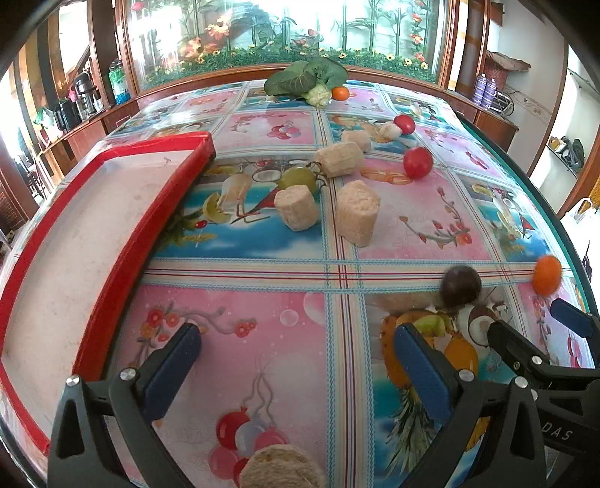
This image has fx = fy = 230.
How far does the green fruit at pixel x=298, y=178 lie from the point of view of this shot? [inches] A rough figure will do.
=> Its depth is about 6 inches.
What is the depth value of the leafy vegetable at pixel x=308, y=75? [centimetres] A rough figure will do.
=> It's 28 centimetres away.
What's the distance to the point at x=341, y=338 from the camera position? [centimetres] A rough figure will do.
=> It's roughly 11 centimetres from the lens.
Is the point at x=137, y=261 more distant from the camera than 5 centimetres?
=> yes
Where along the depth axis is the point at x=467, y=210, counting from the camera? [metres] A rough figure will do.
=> The depth is 0.17 metres.
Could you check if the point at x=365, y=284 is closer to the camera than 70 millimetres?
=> no
